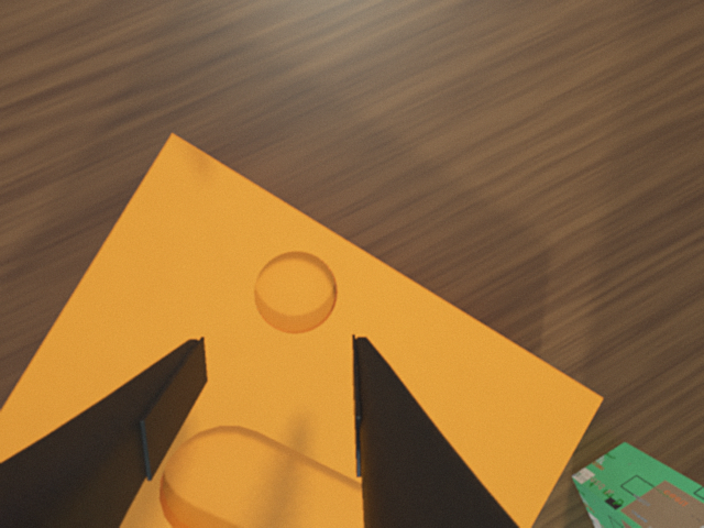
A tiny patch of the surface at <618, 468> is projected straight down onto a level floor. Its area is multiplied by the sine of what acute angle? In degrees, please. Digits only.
0
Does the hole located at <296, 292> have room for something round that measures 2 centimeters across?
yes
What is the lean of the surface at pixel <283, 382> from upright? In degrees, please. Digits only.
90
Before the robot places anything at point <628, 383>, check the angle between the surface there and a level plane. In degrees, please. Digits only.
0
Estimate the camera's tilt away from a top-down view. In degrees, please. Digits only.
12
